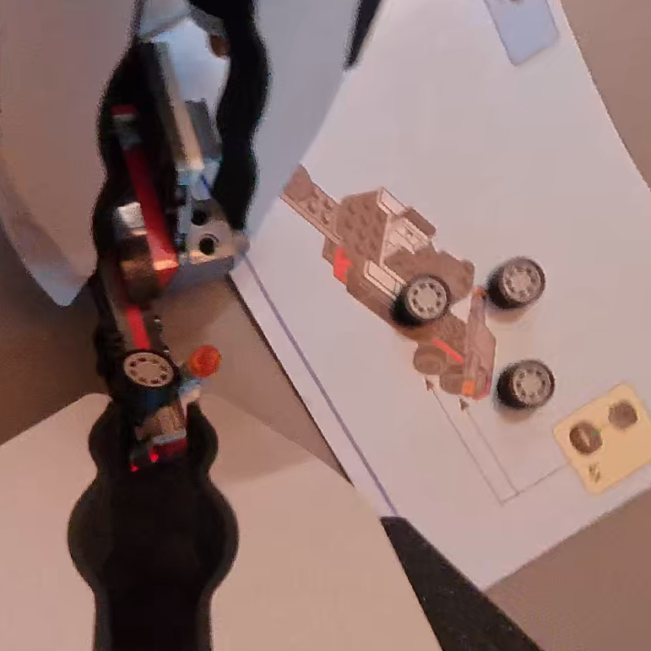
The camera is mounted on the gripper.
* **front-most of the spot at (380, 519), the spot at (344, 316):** spot at (380, 519)
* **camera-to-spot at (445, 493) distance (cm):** 21.3
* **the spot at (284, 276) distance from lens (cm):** 21.3
